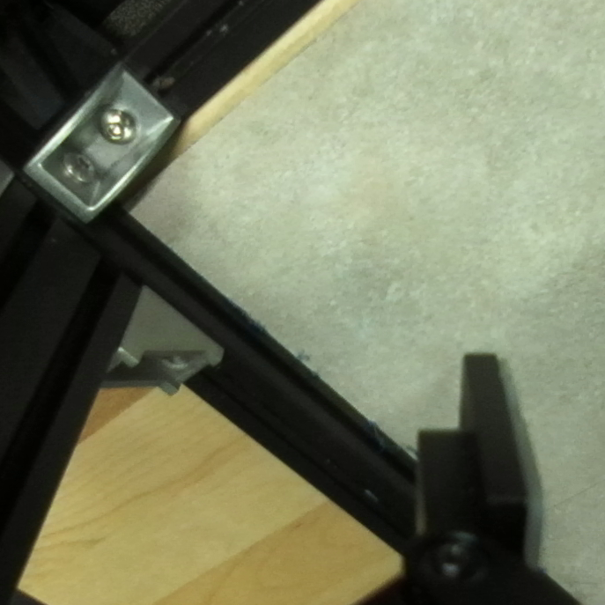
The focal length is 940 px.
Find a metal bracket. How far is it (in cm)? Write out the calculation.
Pixel: (109, 140)
Edges: (54, 197), (151, 93)
Size in pixels = √((151 − 54)² + (197 − 93)²) = 142 px
Real size ≈ 3.4 cm
Distance from the camera = focal length × real size / size in pixels = 940 × 3.4 / 142 = 22.5 cm
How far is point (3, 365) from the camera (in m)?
0.189
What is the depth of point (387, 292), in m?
0.265
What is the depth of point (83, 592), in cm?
35.0
